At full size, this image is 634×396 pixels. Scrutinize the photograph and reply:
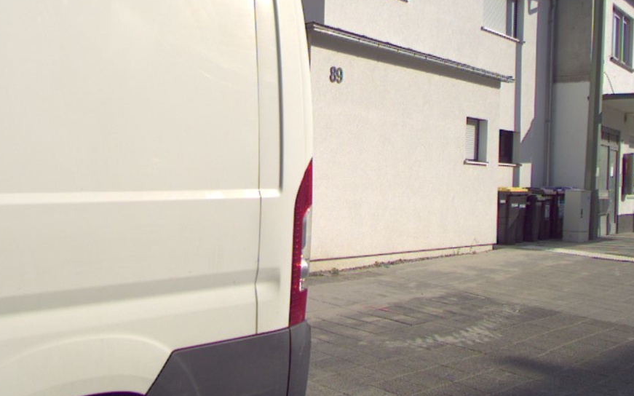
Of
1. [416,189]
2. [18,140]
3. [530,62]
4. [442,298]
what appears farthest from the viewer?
[530,62]

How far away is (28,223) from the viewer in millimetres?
1847

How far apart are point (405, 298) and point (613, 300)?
2.66 meters

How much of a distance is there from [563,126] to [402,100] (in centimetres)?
759

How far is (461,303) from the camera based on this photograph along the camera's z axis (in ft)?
26.7

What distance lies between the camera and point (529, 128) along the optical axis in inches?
653

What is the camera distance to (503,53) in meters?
15.5

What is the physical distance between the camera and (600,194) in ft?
54.1

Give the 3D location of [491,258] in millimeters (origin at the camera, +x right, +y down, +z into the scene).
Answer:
(2716, 906, 11858)

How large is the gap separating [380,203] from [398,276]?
1481mm

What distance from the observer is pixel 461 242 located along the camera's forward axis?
1281 centimetres

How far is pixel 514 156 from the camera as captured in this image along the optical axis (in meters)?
16.4

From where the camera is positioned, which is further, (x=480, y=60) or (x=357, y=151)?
(x=480, y=60)

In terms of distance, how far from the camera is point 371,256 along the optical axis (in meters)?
10.8

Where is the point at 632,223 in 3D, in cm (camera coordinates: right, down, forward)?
(818, 61, 2020)

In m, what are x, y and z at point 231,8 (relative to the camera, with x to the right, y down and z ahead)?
(-0.29, -0.62, 2.42)

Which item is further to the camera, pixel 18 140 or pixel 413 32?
pixel 413 32

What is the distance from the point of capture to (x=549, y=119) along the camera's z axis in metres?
17.3

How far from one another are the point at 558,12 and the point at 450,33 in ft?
16.0

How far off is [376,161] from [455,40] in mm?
4229

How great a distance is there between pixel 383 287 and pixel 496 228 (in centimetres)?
559

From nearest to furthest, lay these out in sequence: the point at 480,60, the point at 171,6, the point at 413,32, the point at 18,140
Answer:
1. the point at 18,140
2. the point at 171,6
3. the point at 413,32
4. the point at 480,60
